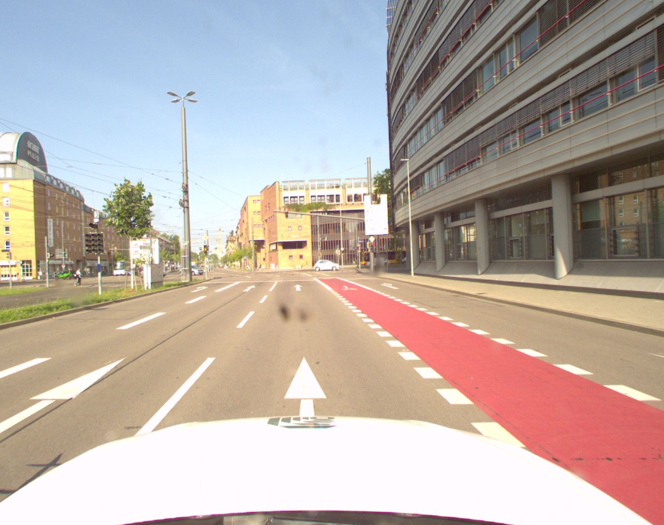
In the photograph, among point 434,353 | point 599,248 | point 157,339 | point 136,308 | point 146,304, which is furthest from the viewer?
point 599,248

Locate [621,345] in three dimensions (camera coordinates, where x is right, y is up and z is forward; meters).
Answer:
(4.96, -1.41, 7.60)

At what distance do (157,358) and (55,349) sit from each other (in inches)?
88.1

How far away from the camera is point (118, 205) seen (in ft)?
65.7

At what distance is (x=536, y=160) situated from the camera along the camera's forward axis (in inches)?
654

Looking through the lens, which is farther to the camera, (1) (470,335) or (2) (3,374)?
(1) (470,335)

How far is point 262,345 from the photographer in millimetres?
7401

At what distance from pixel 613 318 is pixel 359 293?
1054 cm

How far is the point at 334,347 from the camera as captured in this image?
7.36 meters

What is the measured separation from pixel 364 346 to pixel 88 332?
6174mm

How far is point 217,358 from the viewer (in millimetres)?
6530

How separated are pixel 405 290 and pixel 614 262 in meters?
8.28

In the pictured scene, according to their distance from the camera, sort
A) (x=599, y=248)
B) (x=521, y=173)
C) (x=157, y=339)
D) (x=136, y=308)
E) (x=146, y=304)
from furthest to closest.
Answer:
(x=521, y=173), (x=599, y=248), (x=146, y=304), (x=136, y=308), (x=157, y=339)

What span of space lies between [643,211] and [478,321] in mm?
8040

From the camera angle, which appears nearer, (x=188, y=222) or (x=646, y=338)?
(x=646, y=338)

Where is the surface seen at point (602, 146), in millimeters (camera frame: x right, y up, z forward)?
(8325, 3588, 13610)

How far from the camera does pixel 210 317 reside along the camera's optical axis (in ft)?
36.4

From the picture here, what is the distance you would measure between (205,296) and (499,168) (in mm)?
14397

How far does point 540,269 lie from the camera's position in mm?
17983

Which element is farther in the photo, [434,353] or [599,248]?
[599,248]

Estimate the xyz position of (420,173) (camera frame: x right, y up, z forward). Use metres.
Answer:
(6.11, 6.19, 29.80)

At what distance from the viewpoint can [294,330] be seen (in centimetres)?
905

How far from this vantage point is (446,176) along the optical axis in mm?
25281
